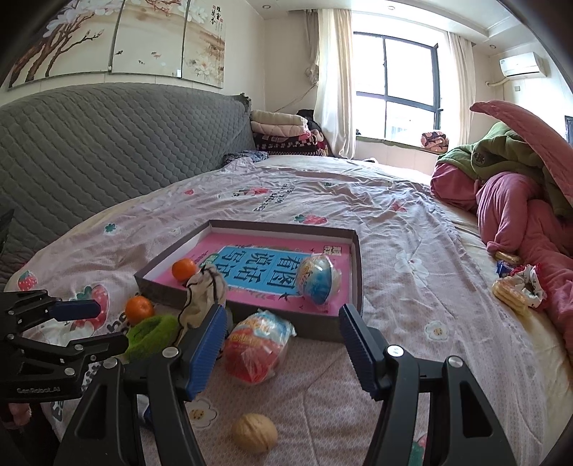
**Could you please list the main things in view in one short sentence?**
There is a bed with a patterned sheet, a grey headboard, a pink-and-blue tray, several small items, folded bedding, a curtained window and a black gripper.

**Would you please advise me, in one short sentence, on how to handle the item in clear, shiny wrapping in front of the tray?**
Please grip it gently around its middle, as the wrapping may be slippery or tear.

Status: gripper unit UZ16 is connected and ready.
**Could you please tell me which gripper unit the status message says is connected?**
Unit UZ16.

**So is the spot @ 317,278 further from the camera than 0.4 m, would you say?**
no

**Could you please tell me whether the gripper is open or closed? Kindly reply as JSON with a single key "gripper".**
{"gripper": "open"}

